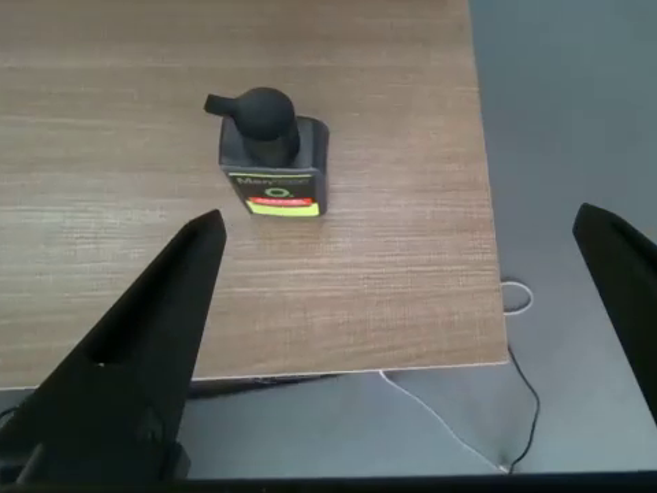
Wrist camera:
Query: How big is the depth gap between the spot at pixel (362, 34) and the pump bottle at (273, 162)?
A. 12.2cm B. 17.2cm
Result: A. 12.2cm
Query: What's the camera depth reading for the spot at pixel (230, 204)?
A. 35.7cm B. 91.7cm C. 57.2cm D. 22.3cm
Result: A. 35.7cm
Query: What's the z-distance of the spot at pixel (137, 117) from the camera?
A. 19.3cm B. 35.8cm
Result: B. 35.8cm
